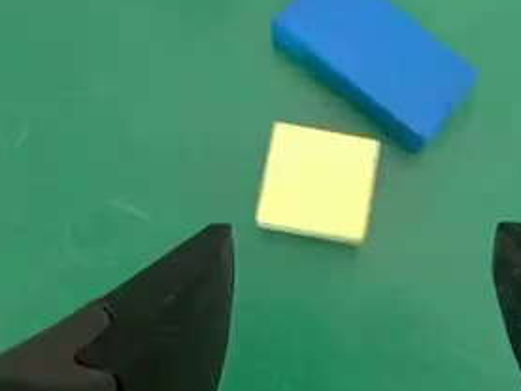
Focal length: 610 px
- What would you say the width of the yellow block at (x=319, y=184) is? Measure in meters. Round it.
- 0.03 meters
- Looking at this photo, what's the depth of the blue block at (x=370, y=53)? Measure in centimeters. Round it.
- 18 centimeters
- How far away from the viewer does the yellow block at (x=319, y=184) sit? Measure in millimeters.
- 172 millimeters
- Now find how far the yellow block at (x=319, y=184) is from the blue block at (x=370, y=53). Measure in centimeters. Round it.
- 4 centimeters
